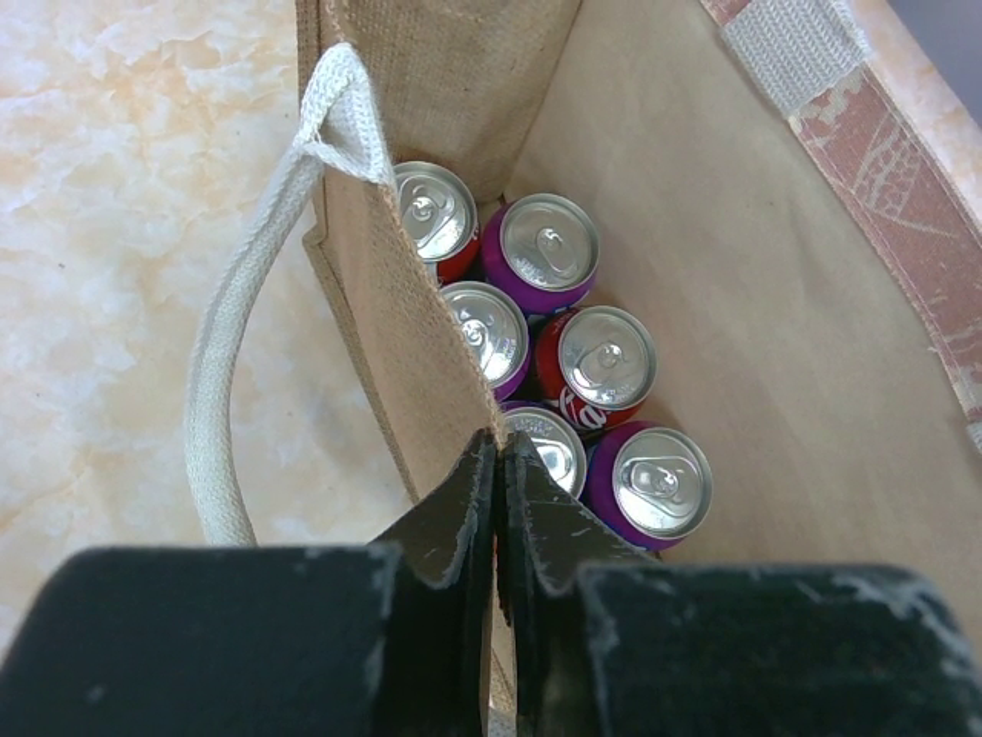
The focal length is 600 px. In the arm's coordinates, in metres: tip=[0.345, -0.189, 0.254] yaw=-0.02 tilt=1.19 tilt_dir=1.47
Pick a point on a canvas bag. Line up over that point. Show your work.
Canvas bag: at (803, 376)
Where the gripper would land: (426, 516)
Offset right in the picture ≈ 0.142 m
Offset up in the picture ≈ 0.047 m
Picture right, in the arm's axes = (cos(yaw), sin(yaw)) = (cos(-0.02), sin(-0.02)) = (1.000, -0.020)
Picture up, in the arm's axes = (-sin(yaw), cos(yaw)) = (0.020, 1.000)
Move = offset right × picture right + offset up × picture up = 0.142 × (1.000, -0.020) + 0.047 × (0.020, 1.000) = (0.143, 0.044) m
Goal = tip + move = (0.345, -0.189) + (0.143, 0.044) = (0.488, -0.145) m
Distance to move = √(0.143² + 0.044²) = 0.150 m
Lined up before moving (within 0.02 m)? 0.150 ≥ 0.02, so no
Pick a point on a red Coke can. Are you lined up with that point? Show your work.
Red Coke can: at (594, 360)
Where the gripper would land: (426, 516)
Offset right in the picture ≈ 0.070 m
Offset up in the picture ≈ 0.067 m
Picture right, in the arm's axes = (cos(yaw), sin(yaw)) = (cos(-0.02), sin(-0.02)) = (1.000, -0.020)
Picture up, in the arm's axes = (-sin(yaw), cos(yaw)) = (0.020, 1.000)
Move = offset right × picture right + offset up × picture up = 0.070 × (1.000, -0.020) + 0.067 × (0.020, 1.000) = (0.071, 0.066) m
Goal = tip + move = (0.345, -0.189) + (0.071, 0.066) = (0.416, -0.123) m
Distance to move = √(0.071² + 0.066²) = 0.097 m
Lined up (within 0.02 m)? 0.097 ≥ 0.02, so no
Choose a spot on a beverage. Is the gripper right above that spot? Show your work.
Beverage: at (649, 479)
Where the gripper would land: (426, 516)
Offset right in the picture ≈ 0.097 m
Offset up in the picture ≈ 0.011 m
Picture right, in the arm's axes = (cos(yaw), sin(yaw)) = (cos(-0.02), sin(-0.02)) = (1.000, -0.020)
Picture up, in the arm's axes = (-sin(yaw), cos(yaw)) = (0.020, 1.000)
Move = offset right × picture right + offset up × picture up = 0.097 × (1.000, -0.020) + 0.011 × (0.020, 1.000) = (0.097, 0.009) m
Goal = tip + move = (0.345, -0.189) + (0.097, 0.009) = (0.442, -0.180) m
Distance to move = √(0.097² + 0.009²) = 0.097 m
Lined up (within 0.02 m)? 0.097 ≥ 0.02, so no
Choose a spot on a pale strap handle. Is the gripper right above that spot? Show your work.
Pale strap handle: at (339, 99)
Where the gripper would land: (426, 516)
Offset right in the picture ≈ -0.044 m
Offset up in the picture ≈ 0.069 m
Picture right, in the arm's axes = (cos(yaw), sin(yaw)) = (cos(-0.02), sin(-0.02)) = (1.000, -0.020)
Picture up, in the arm's axes = (-sin(yaw), cos(yaw)) = (0.020, 1.000)
Move = offset right × picture right + offset up × picture up = -0.044 × (1.000, -0.020) + 0.069 × (0.020, 1.000) = (-0.043, 0.070) m
Goal = tip + move = (0.345, -0.189) + (-0.043, 0.070) = (0.302, -0.119) m
Distance to move = √((-0.043)² + 0.070²) = 0.082 m
Lined up (within 0.02 m)? 0.082 ≥ 0.02, so no
